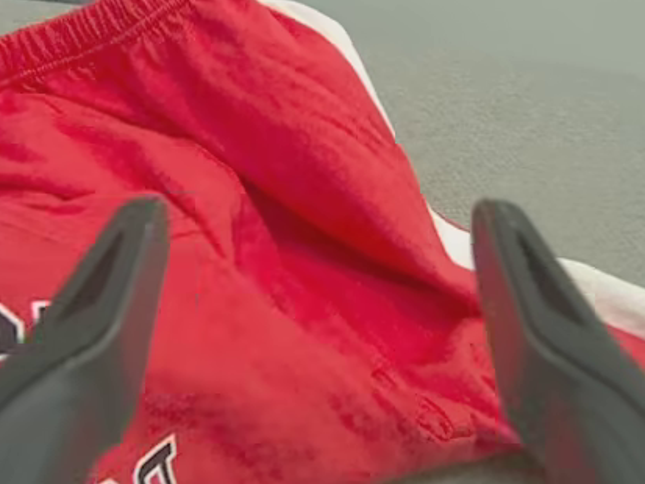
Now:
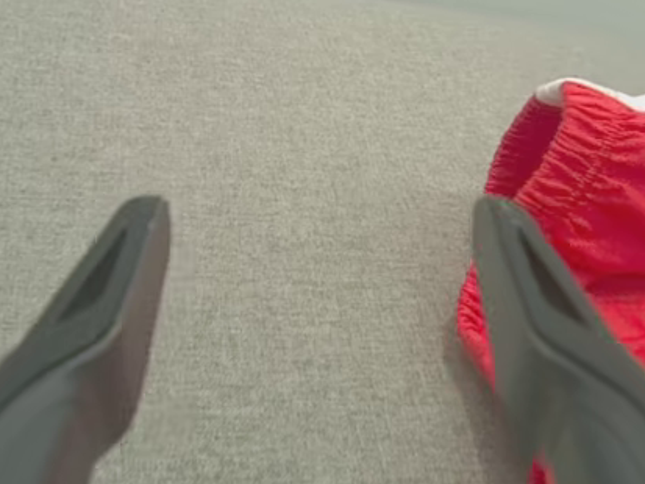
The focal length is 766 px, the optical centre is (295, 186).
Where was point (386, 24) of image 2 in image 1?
hidden
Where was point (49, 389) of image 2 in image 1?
on the gripper
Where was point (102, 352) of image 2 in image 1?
on the gripper
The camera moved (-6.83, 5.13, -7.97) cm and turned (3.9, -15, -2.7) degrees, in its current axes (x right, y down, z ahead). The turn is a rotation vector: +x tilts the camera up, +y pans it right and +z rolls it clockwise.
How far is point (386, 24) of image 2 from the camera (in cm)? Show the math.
In image 1: hidden, so can't triangulate
Depth by eye ≈ 39.7 cm
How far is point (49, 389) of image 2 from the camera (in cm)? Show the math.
In image 1: it moves with the camera, so can't triangulate
Depth by eye ≈ 7.8 cm
